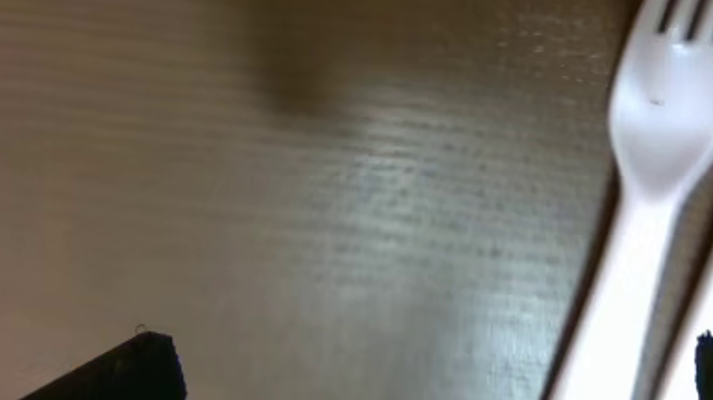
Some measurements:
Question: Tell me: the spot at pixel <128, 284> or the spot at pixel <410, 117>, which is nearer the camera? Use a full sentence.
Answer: Of the spot at pixel <128, 284> and the spot at pixel <410, 117>, nearest the camera position is the spot at pixel <410, 117>.

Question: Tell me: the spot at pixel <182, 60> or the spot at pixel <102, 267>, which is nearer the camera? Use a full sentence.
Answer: Of the spot at pixel <182, 60> and the spot at pixel <102, 267>, nearest the camera position is the spot at pixel <182, 60>.

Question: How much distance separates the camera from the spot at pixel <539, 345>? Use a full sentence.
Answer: The depth at the spot at pixel <539, 345> is 15.7 cm.

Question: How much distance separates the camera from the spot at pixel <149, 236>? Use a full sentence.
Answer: From the viewpoint of this photo, the spot at pixel <149, 236> is 16.4 cm away.

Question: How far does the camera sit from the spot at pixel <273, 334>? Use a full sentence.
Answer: In camera coordinates, the spot at pixel <273, 334> has a depth of 17.0 cm.

